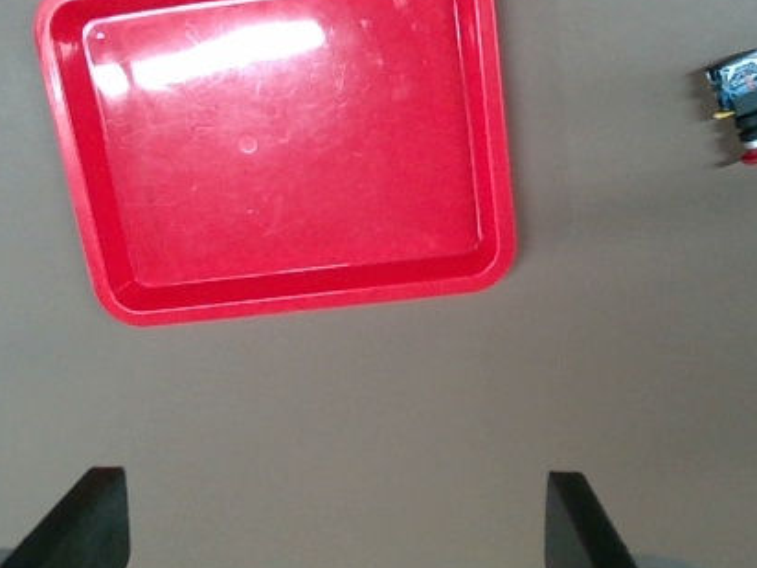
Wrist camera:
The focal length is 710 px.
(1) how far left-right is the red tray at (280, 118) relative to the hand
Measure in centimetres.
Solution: Probably 7.0 centimetres to the left.
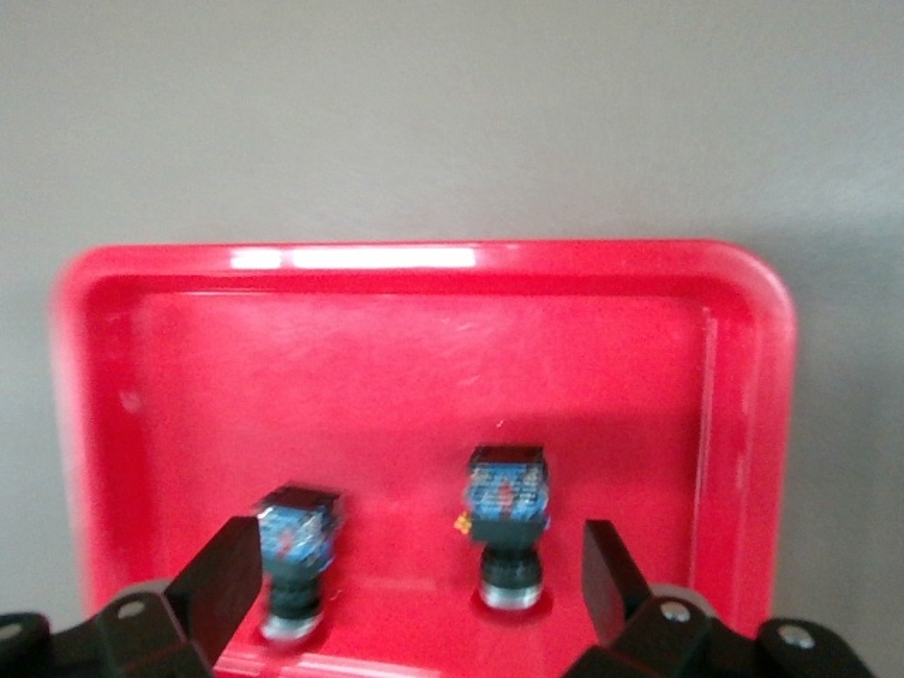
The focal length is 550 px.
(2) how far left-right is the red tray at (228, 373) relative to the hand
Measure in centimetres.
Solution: Probably 10.9 centimetres to the left.
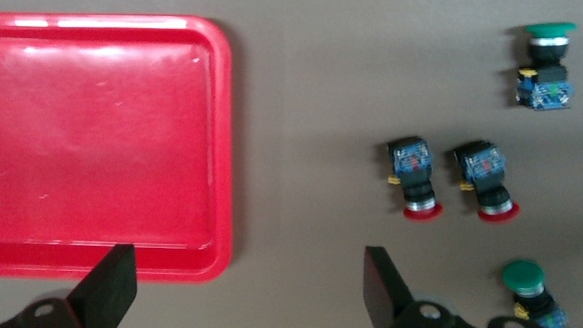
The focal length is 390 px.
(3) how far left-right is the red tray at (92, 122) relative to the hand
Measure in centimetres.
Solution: Probably 17.4 centimetres to the left.
